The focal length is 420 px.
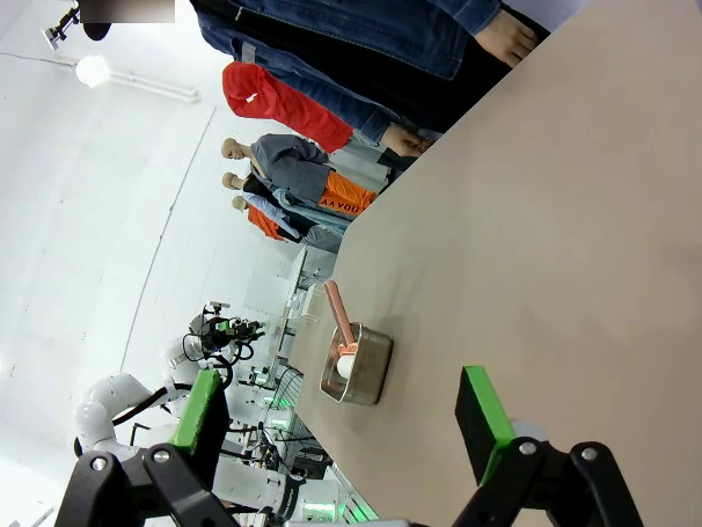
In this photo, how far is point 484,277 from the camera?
434 mm

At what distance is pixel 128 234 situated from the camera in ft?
11.330

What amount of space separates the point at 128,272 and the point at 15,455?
2.211 meters

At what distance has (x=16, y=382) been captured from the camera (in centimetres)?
286.7

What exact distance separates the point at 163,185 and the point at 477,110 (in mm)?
3646

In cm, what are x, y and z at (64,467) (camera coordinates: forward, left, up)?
(295.8, 270.3, -191.4)

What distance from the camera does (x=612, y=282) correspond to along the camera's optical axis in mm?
256

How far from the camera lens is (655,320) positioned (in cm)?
20.9

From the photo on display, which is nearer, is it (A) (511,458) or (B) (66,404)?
(A) (511,458)

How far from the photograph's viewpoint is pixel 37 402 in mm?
2936

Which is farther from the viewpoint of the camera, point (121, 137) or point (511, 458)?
point (121, 137)

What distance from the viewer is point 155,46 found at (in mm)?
3093

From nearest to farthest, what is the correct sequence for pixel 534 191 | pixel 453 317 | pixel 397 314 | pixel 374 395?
pixel 534 191 → pixel 453 317 → pixel 374 395 → pixel 397 314

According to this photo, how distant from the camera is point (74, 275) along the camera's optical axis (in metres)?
3.212

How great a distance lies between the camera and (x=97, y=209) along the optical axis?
335.2 centimetres

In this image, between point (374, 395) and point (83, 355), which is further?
point (83, 355)

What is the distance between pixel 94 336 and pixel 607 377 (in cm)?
392.8

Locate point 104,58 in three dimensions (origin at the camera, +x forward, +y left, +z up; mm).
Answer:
(3217, 2369, 1982)

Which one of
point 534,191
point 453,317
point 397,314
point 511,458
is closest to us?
point 511,458

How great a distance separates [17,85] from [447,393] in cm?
480.1

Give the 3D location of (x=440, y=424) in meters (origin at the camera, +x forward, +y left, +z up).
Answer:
(0.416, -0.095, -0.170)

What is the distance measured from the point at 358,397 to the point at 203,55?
351.6 cm

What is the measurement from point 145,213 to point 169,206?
241mm
